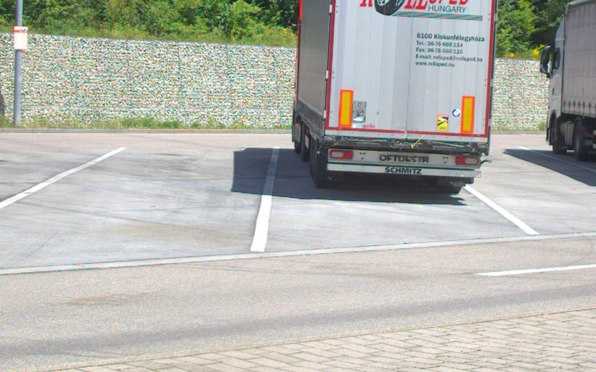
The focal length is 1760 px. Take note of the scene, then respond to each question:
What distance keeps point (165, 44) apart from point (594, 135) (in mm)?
14664

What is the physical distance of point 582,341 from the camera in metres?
10.8

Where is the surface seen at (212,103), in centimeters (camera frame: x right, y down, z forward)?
(-260, -250, 5355)

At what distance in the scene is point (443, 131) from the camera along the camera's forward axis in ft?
87.4

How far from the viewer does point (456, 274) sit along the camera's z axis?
1657cm

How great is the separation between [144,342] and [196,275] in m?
5.05

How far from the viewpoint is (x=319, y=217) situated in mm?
23653

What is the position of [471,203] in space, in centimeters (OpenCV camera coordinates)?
(266, 26, 2705)

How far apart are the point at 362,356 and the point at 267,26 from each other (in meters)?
48.2

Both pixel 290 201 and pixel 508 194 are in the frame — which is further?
pixel 508 194

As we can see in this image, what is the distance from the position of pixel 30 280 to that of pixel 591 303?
16.1 feet

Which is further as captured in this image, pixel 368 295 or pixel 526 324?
pixel 368 295

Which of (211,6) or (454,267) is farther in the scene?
(211,6)

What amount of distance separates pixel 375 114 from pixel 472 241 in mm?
5786

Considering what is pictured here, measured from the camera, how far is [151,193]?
86.7 ft

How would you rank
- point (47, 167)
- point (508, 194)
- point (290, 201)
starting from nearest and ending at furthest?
point (290, 201) → point (508, 194) → point (47, 167)

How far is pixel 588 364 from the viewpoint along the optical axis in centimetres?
986

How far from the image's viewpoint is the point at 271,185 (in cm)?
2933

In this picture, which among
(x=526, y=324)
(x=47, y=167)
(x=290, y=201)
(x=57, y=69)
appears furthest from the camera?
(x=57, y=69)

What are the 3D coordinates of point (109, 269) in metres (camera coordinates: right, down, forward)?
(-1.81, 0.80, 16.94)

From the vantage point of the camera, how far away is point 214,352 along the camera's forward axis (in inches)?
421

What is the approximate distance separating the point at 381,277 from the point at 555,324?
4.84 meters

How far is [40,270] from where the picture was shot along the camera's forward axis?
1671cm
